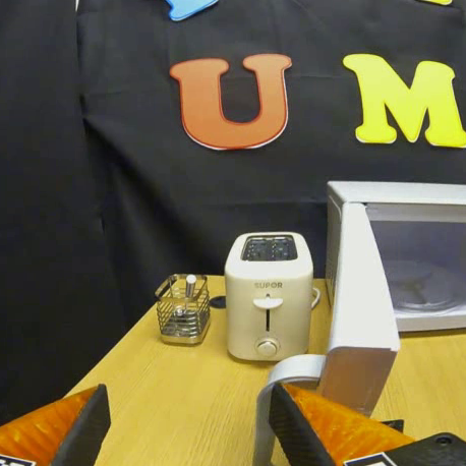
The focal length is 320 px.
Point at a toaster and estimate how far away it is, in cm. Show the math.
Location: (268, 265)
Endpoints: (226, 298), (313, 294)
Apparent span = √((313 − 226)² + (298 − 294)²) = 87 px
Actual span ≈ 11.1 cm
Distance = focal length × actual span ÷ apparent span = 320 × 11.1 ÷ 87 = 40.8 cm
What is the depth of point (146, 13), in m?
0.661
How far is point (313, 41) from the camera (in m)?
0.613
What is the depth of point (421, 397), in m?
0.294
